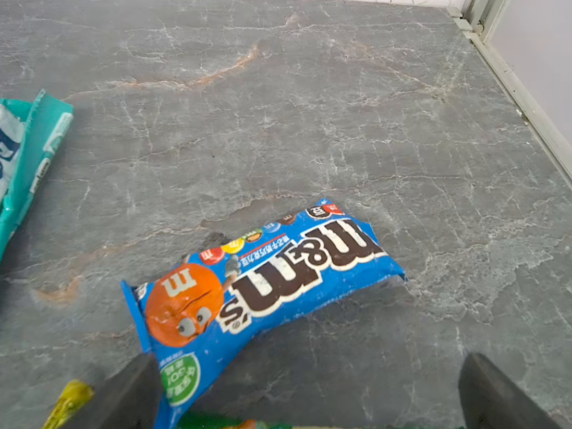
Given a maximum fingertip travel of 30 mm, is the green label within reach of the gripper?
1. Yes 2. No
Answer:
2
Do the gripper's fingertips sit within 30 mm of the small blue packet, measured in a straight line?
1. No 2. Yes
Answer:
1
